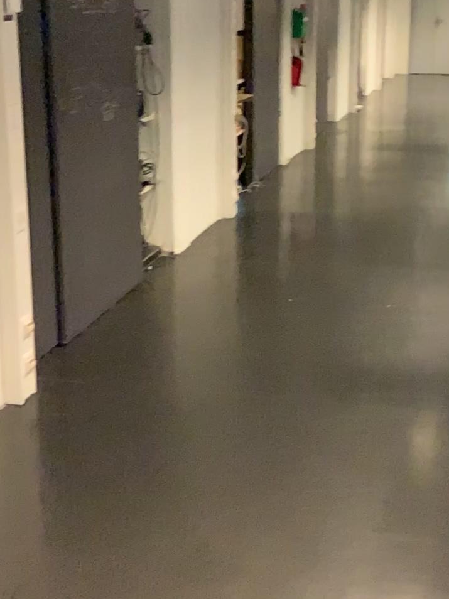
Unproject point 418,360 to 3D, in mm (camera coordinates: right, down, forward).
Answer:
(822, 260, 4230)

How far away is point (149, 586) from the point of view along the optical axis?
2.69m

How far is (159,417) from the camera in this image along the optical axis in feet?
12.3

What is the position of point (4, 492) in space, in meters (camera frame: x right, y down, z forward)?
(-0.68, 0.59, 3.19)

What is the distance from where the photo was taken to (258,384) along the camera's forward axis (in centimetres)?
402

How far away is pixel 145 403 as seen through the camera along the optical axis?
3.86 m

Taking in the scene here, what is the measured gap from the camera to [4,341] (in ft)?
12.4

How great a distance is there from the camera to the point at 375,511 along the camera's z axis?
3.05 metres

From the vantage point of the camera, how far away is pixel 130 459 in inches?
134

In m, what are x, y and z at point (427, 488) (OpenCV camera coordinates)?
(0.64, 0.59, 3.17)

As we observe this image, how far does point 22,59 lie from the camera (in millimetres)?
3616

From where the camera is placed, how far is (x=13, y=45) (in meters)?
3.51
